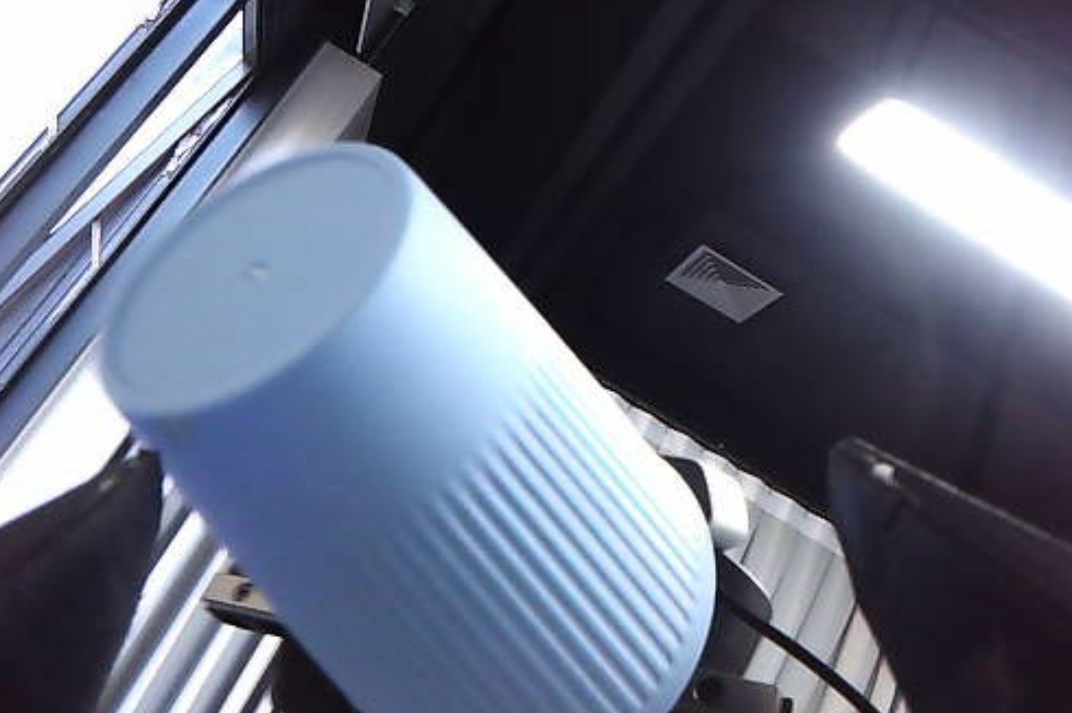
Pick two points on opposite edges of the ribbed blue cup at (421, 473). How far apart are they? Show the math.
Real size ≈ 5.6 cm
Opposite edges: (273, 600), (568, 349)
Size in pixels = √((568 - 273)² + (600 - 349)²) = 387 px
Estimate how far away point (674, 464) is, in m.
0.25
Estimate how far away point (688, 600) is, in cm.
14.7
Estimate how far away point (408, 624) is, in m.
0.14
